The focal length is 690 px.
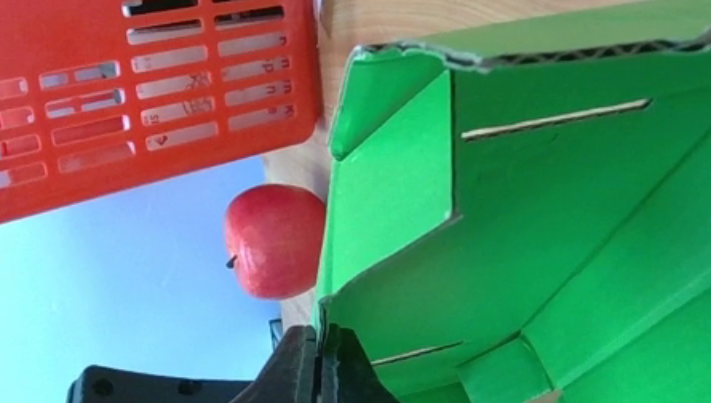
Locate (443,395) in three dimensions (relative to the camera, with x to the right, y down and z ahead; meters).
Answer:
(0.029, 0.064, 0.224)

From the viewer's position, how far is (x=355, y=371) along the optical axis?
110 mm

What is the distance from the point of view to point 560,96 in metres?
0.113

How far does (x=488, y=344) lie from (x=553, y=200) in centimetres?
7.7

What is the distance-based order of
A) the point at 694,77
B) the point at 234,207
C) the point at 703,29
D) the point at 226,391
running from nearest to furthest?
the point at 703,29 → the point at 694,77 → the point at 226,391 → the point at 234,207

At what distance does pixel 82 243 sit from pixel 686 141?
0.675 metres

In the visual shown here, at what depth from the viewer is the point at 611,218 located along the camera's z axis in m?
0.157

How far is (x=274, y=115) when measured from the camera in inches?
16.86

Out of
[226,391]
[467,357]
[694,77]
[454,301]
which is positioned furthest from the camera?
[226,391]

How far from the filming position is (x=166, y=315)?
75.7cm

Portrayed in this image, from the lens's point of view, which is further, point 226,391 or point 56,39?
point 56,39

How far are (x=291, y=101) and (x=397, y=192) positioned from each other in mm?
319

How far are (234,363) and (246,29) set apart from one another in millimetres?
495

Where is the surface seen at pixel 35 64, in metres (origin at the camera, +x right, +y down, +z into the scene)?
(-0.170, -0.072, 0.361)

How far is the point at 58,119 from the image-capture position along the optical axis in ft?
1.220

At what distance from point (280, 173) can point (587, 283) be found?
435mm

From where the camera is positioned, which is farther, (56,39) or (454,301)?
(56,39)

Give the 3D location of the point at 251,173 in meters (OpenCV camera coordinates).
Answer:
(-0.115, -0.030, 0.754)

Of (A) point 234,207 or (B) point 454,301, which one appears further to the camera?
(A) point 234,207

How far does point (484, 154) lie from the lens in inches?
4.78

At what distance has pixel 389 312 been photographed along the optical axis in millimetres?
164

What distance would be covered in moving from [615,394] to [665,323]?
0.029 m

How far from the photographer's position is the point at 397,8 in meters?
0.302
